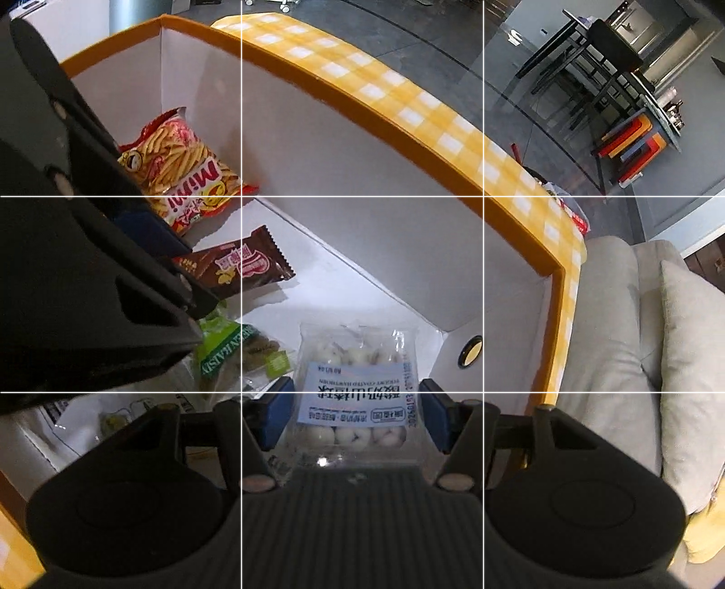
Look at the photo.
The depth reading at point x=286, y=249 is 228 millimeters.
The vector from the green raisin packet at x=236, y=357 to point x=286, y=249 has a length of 94 millimeters.
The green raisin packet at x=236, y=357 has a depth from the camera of 161 millimeters.
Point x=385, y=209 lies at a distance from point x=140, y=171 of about 152 millimeters.
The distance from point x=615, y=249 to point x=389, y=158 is 640 millimeters.
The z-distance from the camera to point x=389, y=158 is 159 millimeters.
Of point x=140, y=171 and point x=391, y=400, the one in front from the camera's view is point x=391, y=400.
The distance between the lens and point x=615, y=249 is 542 millimeters.
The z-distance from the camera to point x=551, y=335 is 134 millimeters.
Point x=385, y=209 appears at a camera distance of 188 millimeters.
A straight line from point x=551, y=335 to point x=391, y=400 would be 77 millimeters long.
